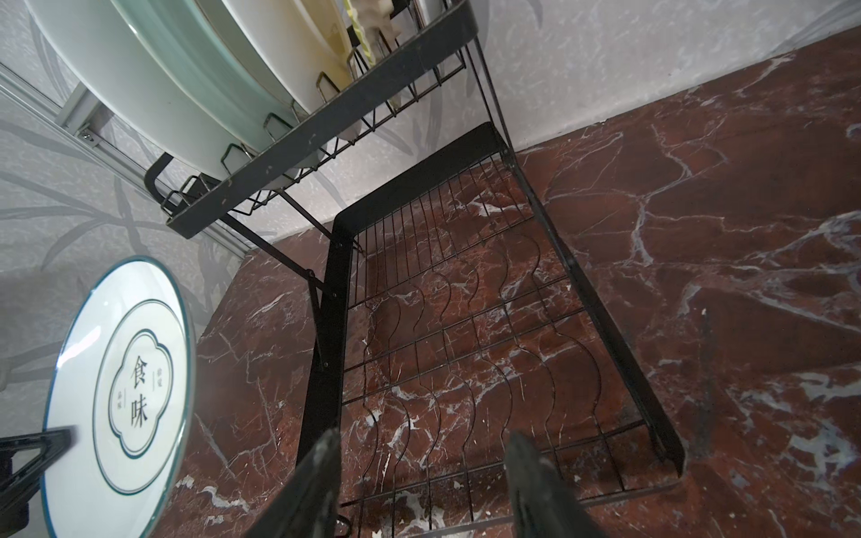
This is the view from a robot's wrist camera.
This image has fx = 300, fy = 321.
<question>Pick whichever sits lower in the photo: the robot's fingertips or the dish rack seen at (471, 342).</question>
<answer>the robot's fingertips</answer>
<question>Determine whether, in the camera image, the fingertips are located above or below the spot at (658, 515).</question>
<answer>above</answer>
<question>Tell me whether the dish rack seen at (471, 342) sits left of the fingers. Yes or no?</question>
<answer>no</answer>
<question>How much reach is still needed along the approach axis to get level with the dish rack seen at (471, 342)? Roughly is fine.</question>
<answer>8 in</answer>
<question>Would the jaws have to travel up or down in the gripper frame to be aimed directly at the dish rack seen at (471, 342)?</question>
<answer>down</answer>
